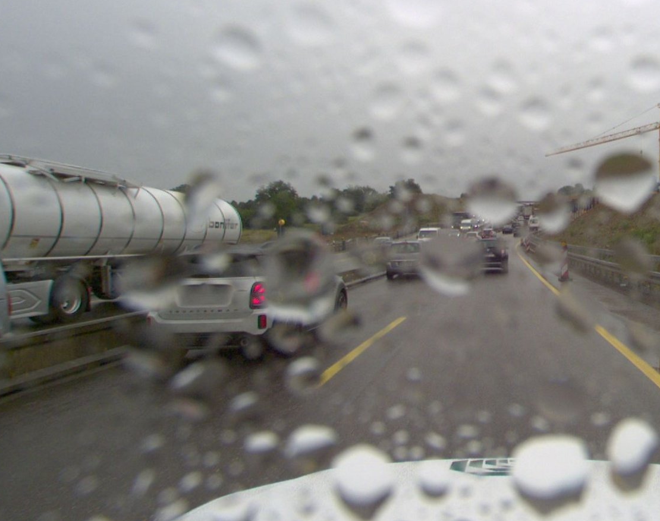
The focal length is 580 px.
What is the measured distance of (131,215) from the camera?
54.6 feet

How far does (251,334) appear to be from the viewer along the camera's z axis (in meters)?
7.39

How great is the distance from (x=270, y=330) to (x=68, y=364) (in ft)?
8.22

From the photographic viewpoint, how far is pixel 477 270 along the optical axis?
2530 cm

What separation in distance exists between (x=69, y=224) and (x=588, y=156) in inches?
637

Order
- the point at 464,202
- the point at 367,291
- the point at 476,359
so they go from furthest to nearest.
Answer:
the point at 464,202 > the point at 367,291 > the point at 476,359

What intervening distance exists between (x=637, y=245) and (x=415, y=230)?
684 inches

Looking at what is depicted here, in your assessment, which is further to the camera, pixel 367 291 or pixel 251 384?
pixel 367 291

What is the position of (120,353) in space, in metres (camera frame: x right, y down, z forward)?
(-2.28, 1.06, 7.75)

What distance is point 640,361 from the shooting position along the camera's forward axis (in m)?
6.45

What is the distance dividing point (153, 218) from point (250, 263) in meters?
10.9

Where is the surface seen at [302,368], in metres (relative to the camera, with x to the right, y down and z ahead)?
(-0.23, 1.29, 7.45)

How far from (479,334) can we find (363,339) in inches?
73.5

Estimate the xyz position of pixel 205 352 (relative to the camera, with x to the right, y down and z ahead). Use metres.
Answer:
(-1.25, 1.00, 7.06)

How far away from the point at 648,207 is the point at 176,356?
46.0 meters

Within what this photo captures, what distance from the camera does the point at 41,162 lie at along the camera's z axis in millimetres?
14446

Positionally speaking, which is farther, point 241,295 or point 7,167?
point 7,167

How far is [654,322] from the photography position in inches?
377

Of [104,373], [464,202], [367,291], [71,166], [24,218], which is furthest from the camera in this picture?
[464,202]

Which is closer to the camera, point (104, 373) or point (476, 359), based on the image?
point (476, 359)

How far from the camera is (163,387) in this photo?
25.3 ft

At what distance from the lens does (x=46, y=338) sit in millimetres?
7858

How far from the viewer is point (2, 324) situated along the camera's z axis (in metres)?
8.73
